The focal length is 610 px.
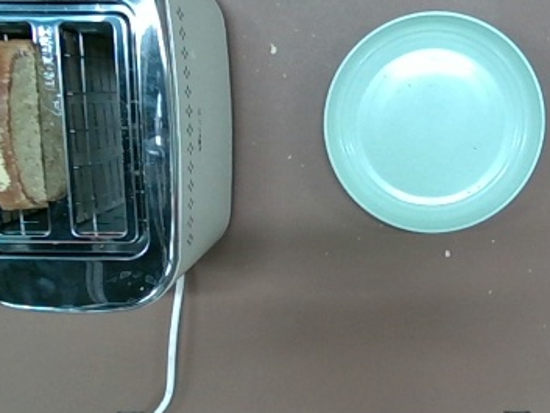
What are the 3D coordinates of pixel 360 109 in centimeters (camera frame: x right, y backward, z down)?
(7.9, -54.9, -8.9)

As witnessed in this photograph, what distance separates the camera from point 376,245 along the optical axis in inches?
22.91

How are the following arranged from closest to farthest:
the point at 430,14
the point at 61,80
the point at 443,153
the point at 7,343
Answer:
1. the point at 61,80
2. the point at 430,14
3. the point at 443,153
4. the point at 7,343

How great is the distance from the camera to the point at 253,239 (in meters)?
0.60

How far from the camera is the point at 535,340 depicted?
1.889 feet

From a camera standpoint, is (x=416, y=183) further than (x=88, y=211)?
Yes

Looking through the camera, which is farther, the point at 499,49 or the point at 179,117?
the point at 499,49

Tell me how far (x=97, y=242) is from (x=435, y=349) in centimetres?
34.6

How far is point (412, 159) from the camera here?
0.55 m

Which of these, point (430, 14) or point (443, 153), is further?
point (443, 153)

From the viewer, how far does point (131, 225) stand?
42.1 centimetres

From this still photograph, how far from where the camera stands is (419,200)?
556 millimetres

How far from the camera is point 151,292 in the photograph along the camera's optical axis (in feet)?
1.41

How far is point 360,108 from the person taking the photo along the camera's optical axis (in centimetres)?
54.9

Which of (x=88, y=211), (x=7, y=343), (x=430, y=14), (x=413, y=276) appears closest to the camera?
(x=88, y=211)

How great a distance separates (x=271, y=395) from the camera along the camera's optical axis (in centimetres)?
62.9

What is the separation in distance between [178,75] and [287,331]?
0.30 m

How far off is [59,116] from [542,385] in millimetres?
505

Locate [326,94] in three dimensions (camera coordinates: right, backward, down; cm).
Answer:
(4.9, -56.2, -10.5)

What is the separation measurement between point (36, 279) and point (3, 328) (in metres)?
0.26

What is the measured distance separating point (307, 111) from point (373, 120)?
63 mm

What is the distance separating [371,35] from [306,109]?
0.308 ft

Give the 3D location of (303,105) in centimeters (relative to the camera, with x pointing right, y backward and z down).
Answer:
(2.7, -56.7, -9.5)
